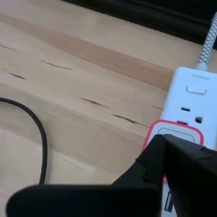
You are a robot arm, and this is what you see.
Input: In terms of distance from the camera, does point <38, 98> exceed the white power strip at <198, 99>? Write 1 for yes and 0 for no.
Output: 1
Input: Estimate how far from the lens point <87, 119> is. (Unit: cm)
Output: 16.9 centimeters
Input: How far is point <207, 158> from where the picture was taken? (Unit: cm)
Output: 6.5 centimeters
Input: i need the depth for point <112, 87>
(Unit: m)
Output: 0.178 meters
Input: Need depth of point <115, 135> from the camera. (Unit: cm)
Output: 16.2 centimeters
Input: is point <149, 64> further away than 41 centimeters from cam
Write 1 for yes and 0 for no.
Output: 0
